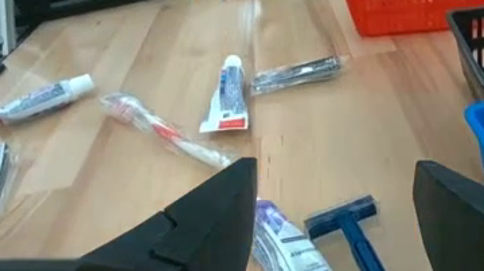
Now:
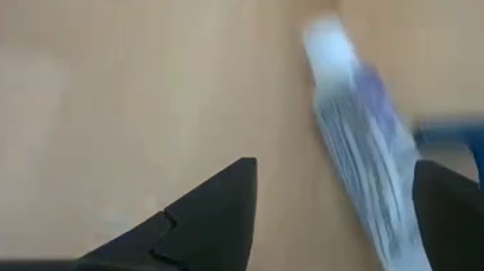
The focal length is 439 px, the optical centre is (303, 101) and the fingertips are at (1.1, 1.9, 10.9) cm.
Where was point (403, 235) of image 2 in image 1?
out of view
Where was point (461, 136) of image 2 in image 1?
[337, 222]
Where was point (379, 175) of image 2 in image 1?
[277, 254]
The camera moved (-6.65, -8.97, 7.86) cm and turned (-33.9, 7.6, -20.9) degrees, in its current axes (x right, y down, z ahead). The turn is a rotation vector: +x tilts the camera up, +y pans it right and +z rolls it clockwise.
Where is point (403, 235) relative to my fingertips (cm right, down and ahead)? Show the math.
Same point in image 1: out of view, so can't triangulate
Depth by eye ≈ 12.7 cm
Right of the camera = (x - centre x) × depth / focal length = (403 - 303) × 12.7 / 439 = 2.9 cm
Down from the camera = (y - centre y) × depth / focal length = (235 - 101) × 12.7 / 439 = 3.9 cm
From the fingertips = (right, down, depth) - fingertips = (2.9, 3.9, 12.7) - (1.1, 1.9, 10.9) = (1.8, 2.0, 1.8) cm
Would the fingertips close on that exact spot? no
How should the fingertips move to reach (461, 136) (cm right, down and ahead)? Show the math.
Same point in image 1: (337, 222)
Lens distortion: small
With the camera's turn undone = (337, 222) rotated by (33.9, -7.6, 20.9) degrees = (281, -47)
Disparity in y = -47 - 136 = -183 px
Pixels from centre = -47 - 101 = -148 px
Depth = (focal length × move down - pixels from centre × move ahead) / disparity = (439 × (-8.97) - (-148) × 7.86) / (-183) = (-3937.83 - (-1163.28)) / (-183) = -2774.55 / (-183) = 15.2 cm
Right of the camera = (x - centre x) × depth / focal length = (461 - 303) × 15.2 / 439 = 5.5 cm
Down from the camera = (y - centre y) × depth / focal length = (136 - 101) × 15.2 / 439 = 1.2 cm
From the fingertips = (right, down, depth) - fingertips = (5.5, 1.2, 15.2) - (1.1, 1.9, 10.9) = (4.4, -0.7, 4.3) cm
Would the fingertips close on that exact spot? no
